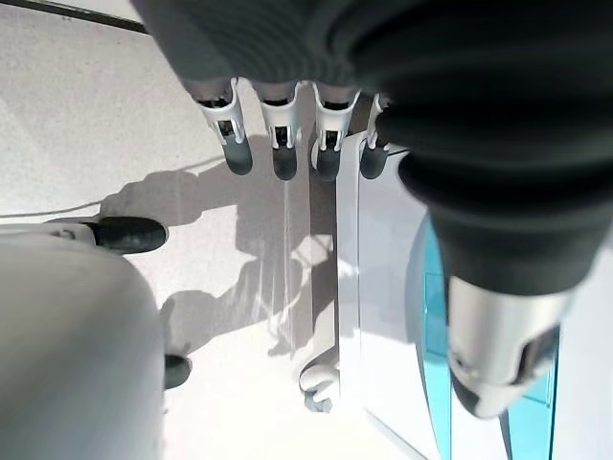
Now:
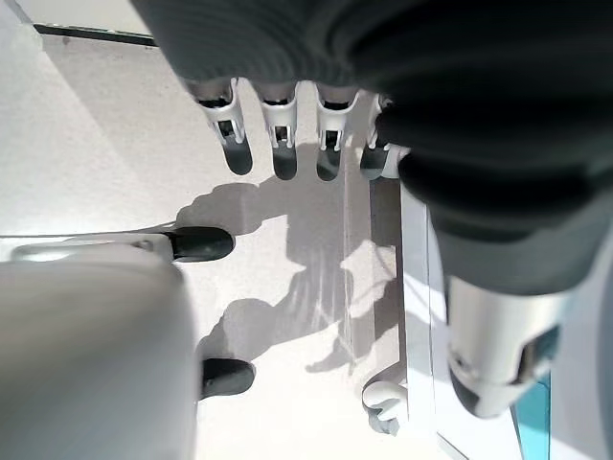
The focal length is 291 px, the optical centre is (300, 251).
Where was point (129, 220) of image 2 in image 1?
[43, 208]
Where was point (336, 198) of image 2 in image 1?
[276, 191]
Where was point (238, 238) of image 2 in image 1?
[171, 229]
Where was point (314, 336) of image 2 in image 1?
[254, 327]
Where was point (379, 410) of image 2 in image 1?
[314, 392]
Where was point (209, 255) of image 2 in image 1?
[138, 247]
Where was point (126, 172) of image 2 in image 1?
[39, 155]
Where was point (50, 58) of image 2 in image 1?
out of view
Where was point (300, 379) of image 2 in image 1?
[239, 368]
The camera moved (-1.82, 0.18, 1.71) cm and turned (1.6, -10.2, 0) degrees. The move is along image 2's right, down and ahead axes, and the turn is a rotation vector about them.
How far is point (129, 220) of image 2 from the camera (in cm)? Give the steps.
Same point in image 1: (43, 208)
Lens distortion: small
With the camera's turn undone = (43, 208) rotated by (-1.6, 10.2, 0) degrees = (124, 221)
Shift in x = 124 - 129 = -5 px, too small to triangulate
Depth by eye ~ 56.3 cm
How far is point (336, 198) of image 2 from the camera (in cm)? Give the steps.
Same point in image 1: (276, 191)
Lens distortion: small
With the camera's turn undone = (276, 191) rotated by (-1.6, 10.2, 0) degrees = (328, 199)
Shift in x = 328 - 336 = -8 px, too small to triangulate
Depth by eye ~ 65.6 cm
